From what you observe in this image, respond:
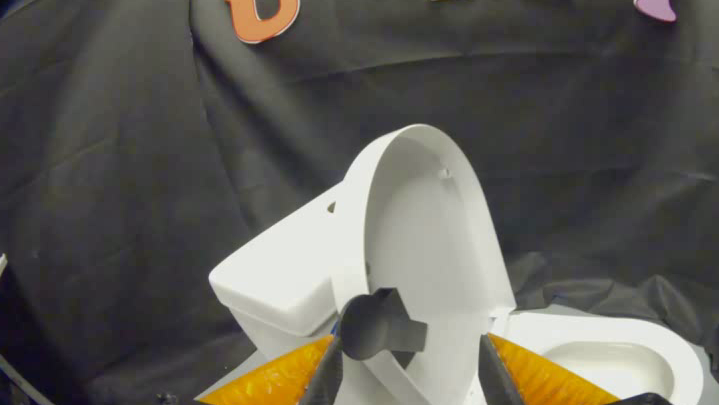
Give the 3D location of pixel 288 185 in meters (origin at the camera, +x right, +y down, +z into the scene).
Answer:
(-0.281, -0.077, 1.245)

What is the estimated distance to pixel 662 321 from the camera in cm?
69.1

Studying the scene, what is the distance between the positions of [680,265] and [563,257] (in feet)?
1.605

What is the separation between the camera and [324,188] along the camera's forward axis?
1.181 meters

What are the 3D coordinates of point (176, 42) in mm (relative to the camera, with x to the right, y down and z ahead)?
(-722, -677, 901)

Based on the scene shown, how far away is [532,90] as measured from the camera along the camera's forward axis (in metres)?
0.766

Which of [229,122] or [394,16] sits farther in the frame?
[229,122]

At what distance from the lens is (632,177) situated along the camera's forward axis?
737mm

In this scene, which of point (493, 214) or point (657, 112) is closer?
point (657, 112)

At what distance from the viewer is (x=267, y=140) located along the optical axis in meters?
1.171

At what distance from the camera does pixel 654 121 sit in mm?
615

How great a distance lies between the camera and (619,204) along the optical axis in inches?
31.46

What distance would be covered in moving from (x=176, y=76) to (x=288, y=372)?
123.8 centimetres

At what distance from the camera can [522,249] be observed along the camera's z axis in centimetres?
106.4

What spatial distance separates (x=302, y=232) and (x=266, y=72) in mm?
908

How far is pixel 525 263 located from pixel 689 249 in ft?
2.184

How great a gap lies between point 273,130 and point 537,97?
88.2 cm

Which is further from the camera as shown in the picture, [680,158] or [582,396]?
[680,158]

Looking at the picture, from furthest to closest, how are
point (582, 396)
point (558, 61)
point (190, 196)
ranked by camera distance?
point (190, 196)
point (558, 61)
point (582, 396)

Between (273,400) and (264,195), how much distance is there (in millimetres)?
1258

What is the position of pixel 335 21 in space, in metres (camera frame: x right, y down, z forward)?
(-0.103, -0.639, 0.847)

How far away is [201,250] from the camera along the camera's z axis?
1146 mm

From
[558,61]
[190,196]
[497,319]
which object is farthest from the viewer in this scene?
[190,196]
